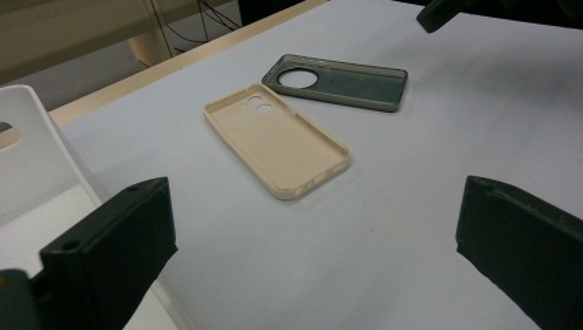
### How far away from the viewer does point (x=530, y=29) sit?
Somewhere near 42.6 centimetres.

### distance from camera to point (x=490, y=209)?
It's 7.8 centimetres away.

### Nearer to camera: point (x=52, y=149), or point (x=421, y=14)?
Point (x=52, y=149) is nearer the lens.

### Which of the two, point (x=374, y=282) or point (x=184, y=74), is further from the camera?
It would be point (x=184, y=74).

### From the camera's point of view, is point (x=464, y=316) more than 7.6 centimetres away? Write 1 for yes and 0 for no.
1

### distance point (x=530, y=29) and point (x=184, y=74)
Around 50.0 centimetres.

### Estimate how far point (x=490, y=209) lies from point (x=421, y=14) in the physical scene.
That's roughly 31.9 centimetres.

